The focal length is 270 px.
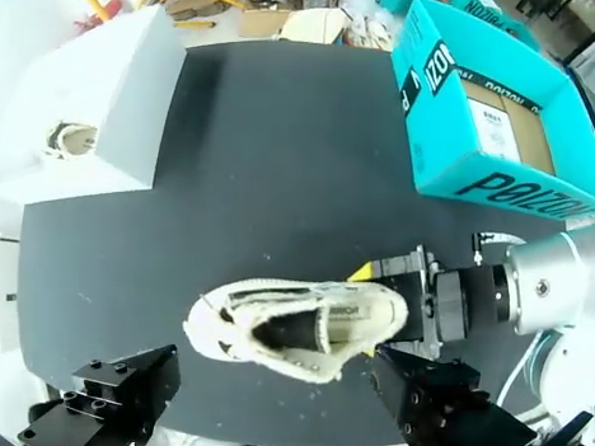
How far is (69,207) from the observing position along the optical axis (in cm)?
35.8

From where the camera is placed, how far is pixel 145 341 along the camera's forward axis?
0.320m

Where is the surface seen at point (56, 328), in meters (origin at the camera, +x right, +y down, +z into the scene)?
(-0.443, 0.179, 0.316)

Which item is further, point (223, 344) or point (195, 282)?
point (195, 282)

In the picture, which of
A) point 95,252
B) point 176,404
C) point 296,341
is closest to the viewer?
point 296,341

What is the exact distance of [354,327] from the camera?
306 mm

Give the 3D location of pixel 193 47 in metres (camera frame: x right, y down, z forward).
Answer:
(-0.190, -0.355, 0.419)

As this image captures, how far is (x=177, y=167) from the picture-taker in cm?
37.0

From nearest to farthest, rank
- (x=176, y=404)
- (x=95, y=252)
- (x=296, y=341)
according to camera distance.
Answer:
(x=296, y=341) < (x=176, y=404) < (x=95, y=252)

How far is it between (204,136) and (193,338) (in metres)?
0.289

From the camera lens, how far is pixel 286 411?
305mm

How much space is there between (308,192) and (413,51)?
0.275 m

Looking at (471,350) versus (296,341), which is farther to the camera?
(471,350)

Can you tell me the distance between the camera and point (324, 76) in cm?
40.2

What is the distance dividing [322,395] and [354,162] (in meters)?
0.329

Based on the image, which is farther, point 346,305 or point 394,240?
point 394,240

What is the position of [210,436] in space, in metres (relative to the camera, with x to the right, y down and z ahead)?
(-0.126, 0.318, 0.293)

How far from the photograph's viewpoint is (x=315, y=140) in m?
0.379

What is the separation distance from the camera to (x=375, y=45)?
1.214 meters

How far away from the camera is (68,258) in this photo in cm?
34.1

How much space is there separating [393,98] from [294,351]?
406 mm

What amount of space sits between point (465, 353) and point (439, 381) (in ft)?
1.222

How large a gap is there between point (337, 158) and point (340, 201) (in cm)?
6.4
